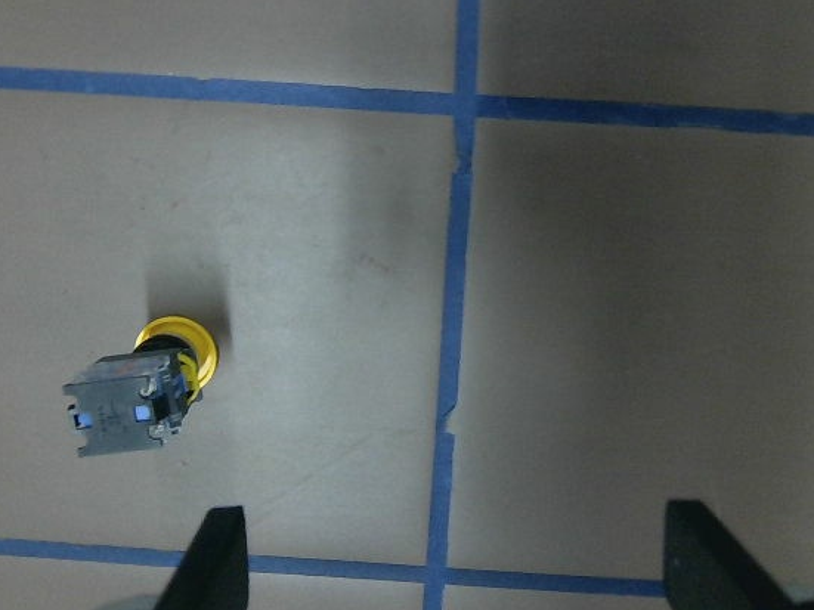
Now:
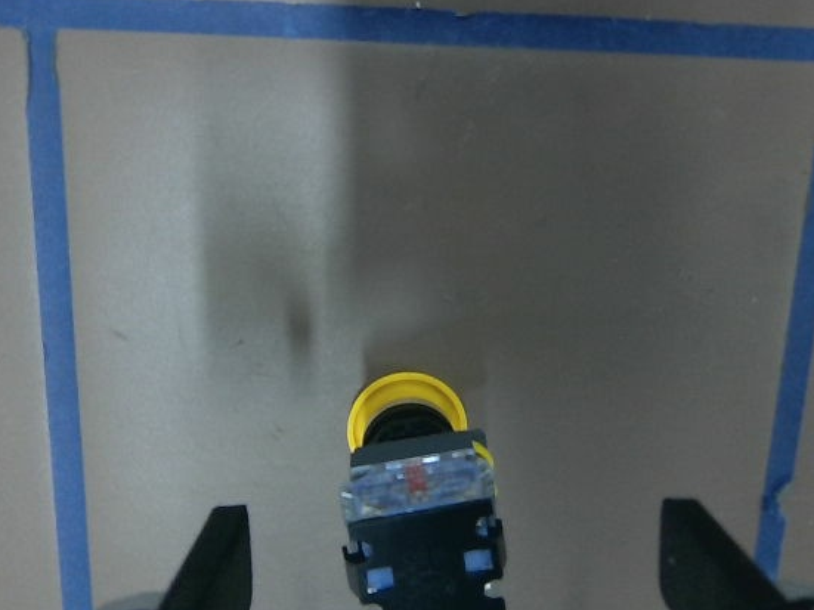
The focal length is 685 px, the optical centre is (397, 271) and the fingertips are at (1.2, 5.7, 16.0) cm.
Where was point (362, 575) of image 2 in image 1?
[74, 417]
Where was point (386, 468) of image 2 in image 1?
[112, 363]
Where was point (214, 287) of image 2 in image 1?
[48, 254]
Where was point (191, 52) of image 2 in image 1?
[27, 102]
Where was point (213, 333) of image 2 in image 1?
[48, 284]
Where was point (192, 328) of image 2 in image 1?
[34, 281]
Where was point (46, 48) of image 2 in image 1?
out of view
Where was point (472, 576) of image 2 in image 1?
[140, 423]
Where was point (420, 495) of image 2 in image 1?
[114, 373]
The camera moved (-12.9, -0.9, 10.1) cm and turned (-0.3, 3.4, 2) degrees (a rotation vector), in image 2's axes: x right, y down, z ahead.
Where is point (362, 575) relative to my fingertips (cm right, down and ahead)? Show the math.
Match in image 1: (74, 417)
Lens distortion: small
Corrected for the turn = (74, 417) rotated by (0.3, -3.4, -2) degrees = (29, 430)
Parallax in x = 29 - 362 = -333 px
Pixels from centre = 29 - 397 = -368 px
Depth = (focal length × move right - pixels from centre × move ahead) / parallax = (685 × (-12.9) - (-368) × 10.1) / (-333) = (-8836.5 - (-3716.8)) / (-333) = -5119.7 / (-333) = 15.4 cm
Right of the camera = (x - centre x) × depth / focal length = (362 - 397) × 15.4 / 685 = -0.8 cm
Down from the camera = (y - centre y) × depth / focal length = (575 - 271) × 15.4 / 685 = 6.8 cm
Offset = (right, down, depth) - fingertips = (-0.8, 6.8, 15.4) - (1.2, 5.7, 16.0) = (-2.0, 1.1, -0.6) cm
Between the fingers? maybe
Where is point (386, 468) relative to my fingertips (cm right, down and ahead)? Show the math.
Match in image 1: (112, 363)
Lens distortion: small
Corrected for the turn = (112, 363) rotated by (0.3, -3.4, -2) degrees = (67, 373)
Parallax in x = 67 - 386 = -319 px
Pixels from centre = 67 - 397 = -330 px
Depth = (focal length × move right - pixels from centre × move ahead) / parallax = (685 × (-12.9) - (-330) × 10.1) / (-319) = (-8836.5 - (-3333)) / (-319) = -5503.5 / (-319) = 17.3 cm
Right of the camera = (x - centre x) × depth / focal length = (386 - 397) × 17.3 / 685 = -0.3 cm
Down from the camera = (y - centre y) × depth / focal length = (468 - 271) × 17.3 / 685 = 5.0 cm
Offset = (right, down, depth) - fingertips = (-0.3, 5.0, 17.3) - (1.2, 5.7, 16.0) = (-1.5, -0.7, 1.3) cm
Between the fingers? maybe
